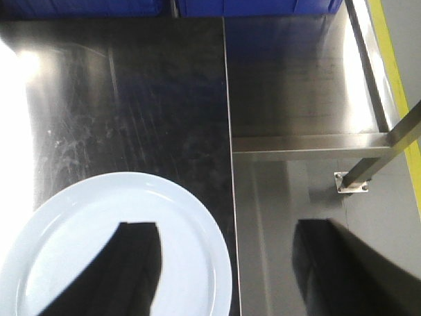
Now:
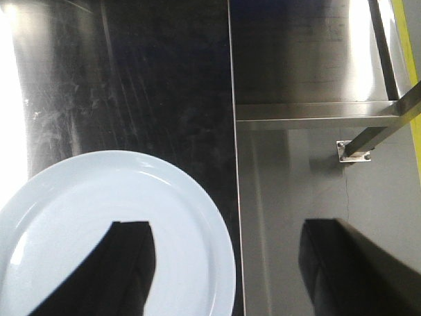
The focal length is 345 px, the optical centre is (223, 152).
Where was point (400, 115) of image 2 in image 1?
[391, 146]
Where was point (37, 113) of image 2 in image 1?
[58, 142]
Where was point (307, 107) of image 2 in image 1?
[303, 140]
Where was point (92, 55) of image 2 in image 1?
[107, 92]
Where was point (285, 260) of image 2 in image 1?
[288, 293]
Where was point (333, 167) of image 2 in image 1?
[332, 198]
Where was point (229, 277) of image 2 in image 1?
[226, 283]
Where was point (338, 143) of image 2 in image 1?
[335, 174]
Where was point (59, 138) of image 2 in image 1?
[77, 163]
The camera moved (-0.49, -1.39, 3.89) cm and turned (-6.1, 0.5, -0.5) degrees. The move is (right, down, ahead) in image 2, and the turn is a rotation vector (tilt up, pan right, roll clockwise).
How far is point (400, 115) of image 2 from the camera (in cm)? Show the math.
In image 1: (391, 146)
Lens distortion: small
With the camera's turn undone = (391, 146) rotated by (6.1, -0.5, 0.5) degrees = (389, 111)
Disparity in x = 389 - 400 = -11 px
Pixels from centre = 389 - 223 = 166 px
Depth = (focal length × move right - pixels from centre × move ahead) / disparity = (345 × (-0.49) - 166 × 3.89) / (-11) = (-169.05 - 645.74) / (-11) = -814.79 / (-11) = 74.1 cm
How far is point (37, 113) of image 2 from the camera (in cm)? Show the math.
In image 1: (58, 142)
Lens distortion: small
With the camera's turn undone = (58, 142) rotated by (6.1, -0.5, 0.5) degrees = (53, 103)
Disparity in x = 53 - 37 = 16 px
Pixels from centre = 53 - 223 = -170 px
Depth = (focal length × move right - pixels from centre × move ahead) / disparity = (345 × (-0.49) - (-170) × 3.89) / 16 = (-169.05 - (-661.3)) / 16 = 492.25 / 16 = 30.8 cm
